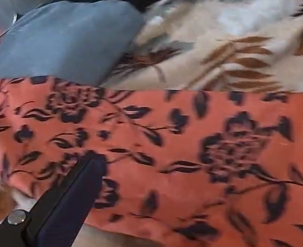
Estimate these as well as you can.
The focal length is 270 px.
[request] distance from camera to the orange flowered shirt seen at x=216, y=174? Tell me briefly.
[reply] I'd estimate 226 millimeters.
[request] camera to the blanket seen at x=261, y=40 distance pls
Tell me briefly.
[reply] Somewhere near 317 millimeters.
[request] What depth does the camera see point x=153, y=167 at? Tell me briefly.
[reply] About 250 millimeters.
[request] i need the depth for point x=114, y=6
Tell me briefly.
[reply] Approximately 418 millimeters.
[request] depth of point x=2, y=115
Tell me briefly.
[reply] Maybe 313 millimeters.
